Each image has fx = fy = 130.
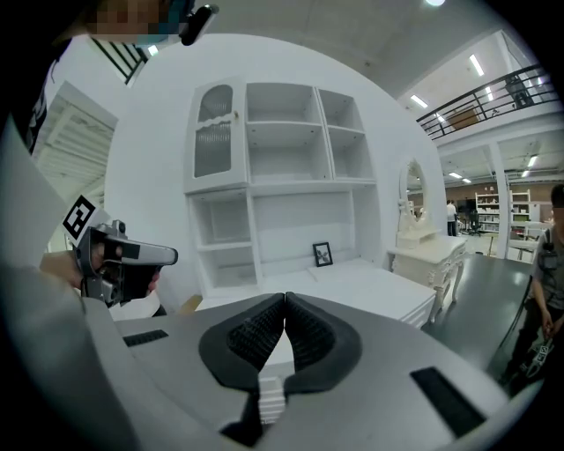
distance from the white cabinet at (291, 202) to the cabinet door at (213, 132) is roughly 23.4 in
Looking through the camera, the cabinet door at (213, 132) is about 20.5 in away.
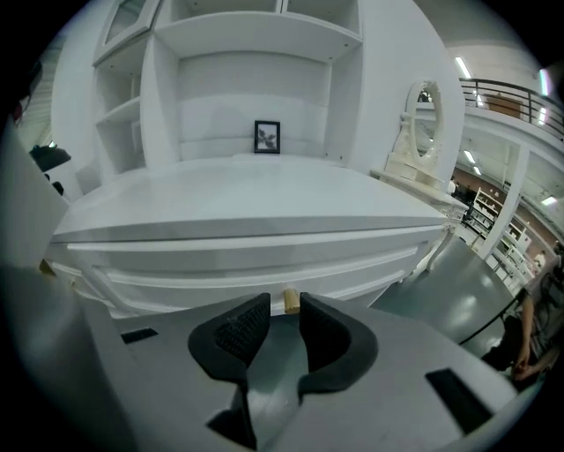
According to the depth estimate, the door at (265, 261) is 4.4 in from the camera.
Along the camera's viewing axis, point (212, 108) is 17.4 in out.
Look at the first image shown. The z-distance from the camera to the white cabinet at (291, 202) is 34.2 in.
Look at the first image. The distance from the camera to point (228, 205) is 31.5 in.
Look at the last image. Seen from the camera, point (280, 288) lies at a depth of 4.7 in.
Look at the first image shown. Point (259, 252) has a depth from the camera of 33.5 in.
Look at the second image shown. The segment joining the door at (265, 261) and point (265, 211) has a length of 1.7 in.
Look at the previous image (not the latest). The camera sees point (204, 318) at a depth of 2.3 in.
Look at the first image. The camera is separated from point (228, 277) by 31.5 in.
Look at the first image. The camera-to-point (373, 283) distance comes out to 22.2 in.
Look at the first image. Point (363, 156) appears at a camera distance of 28.0 in.
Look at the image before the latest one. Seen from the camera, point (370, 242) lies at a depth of 30.8 in.
